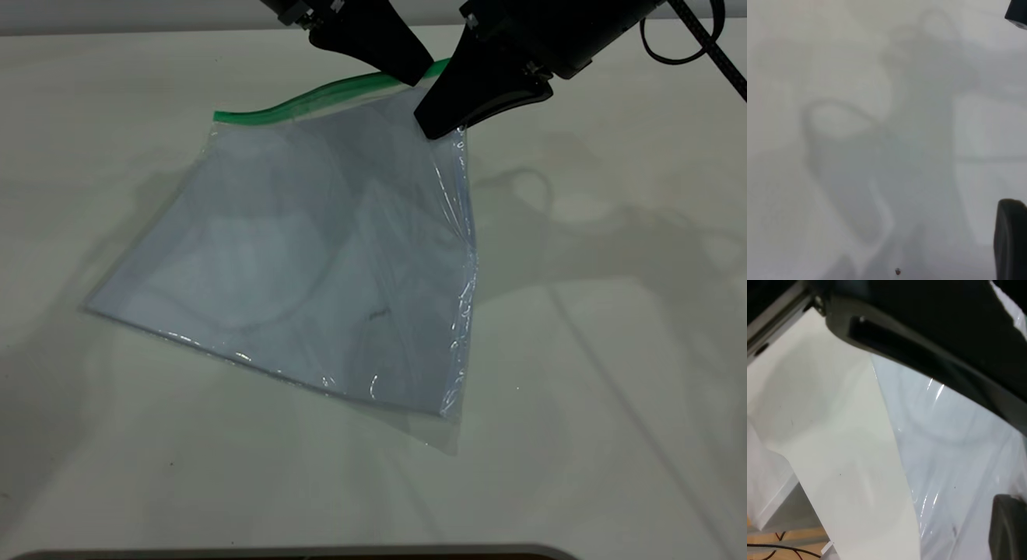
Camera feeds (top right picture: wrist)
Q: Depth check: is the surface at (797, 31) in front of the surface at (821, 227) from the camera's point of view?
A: No.
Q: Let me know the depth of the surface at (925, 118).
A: 0.314 meters.
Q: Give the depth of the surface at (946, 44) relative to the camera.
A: 0.355 meters.
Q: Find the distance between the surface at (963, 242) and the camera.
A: 0.279 meters.
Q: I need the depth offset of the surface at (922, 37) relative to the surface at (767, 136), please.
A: 0.083 meters.
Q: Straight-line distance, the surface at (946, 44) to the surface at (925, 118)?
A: 0.089 meters.
